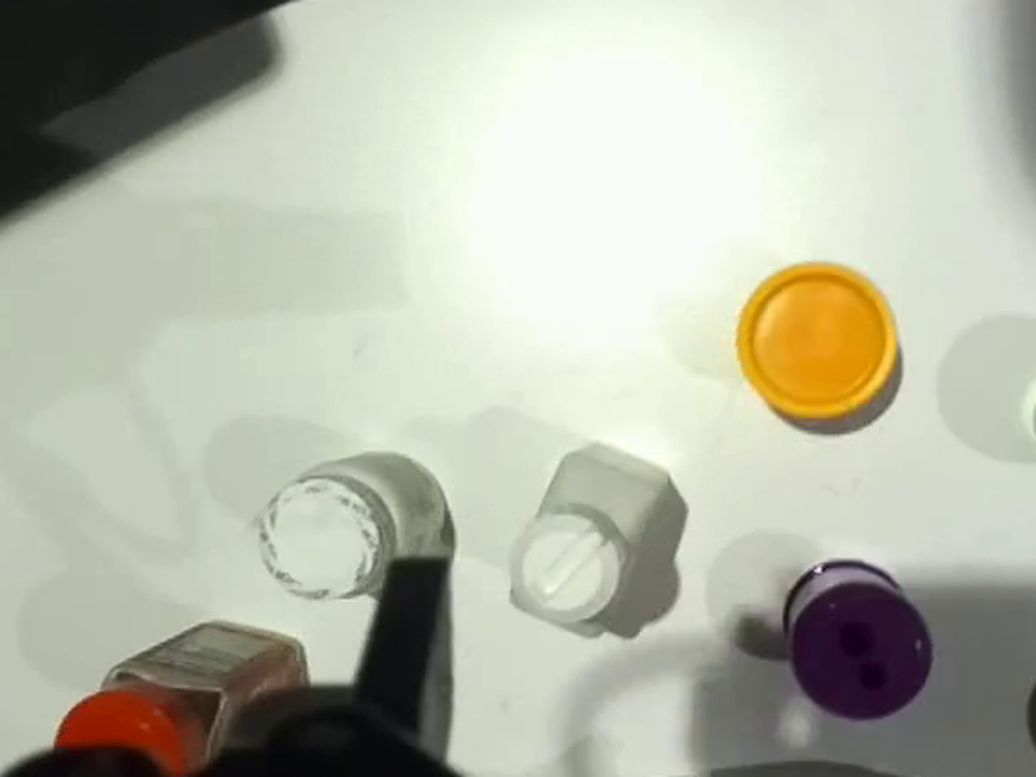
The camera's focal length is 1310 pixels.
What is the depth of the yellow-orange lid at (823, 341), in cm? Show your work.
Actual size ≈ 5.1 cm
Edge pixels: (736, 341), (897, 341)
Size in pixels = 897 − 736 = 161 px
Depth = focal length × actual size ÷ size in pixels = 1310 × 5.1 ÷ 161 = 41.5 cm
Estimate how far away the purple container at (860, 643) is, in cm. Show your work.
Actual size ≈ 4.4 cm
Edge pixels: (788, 650), (925, 627)
Size in pixels = √((925 − 788)² + (650 − 627)²) = 139 px
Depth = focal length × actual size ÷ size in pixels = 1310 × 4.4 ÷ 139 = 41.5 cm
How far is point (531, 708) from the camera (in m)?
0.497
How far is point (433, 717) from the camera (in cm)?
13.2
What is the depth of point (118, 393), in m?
0.517
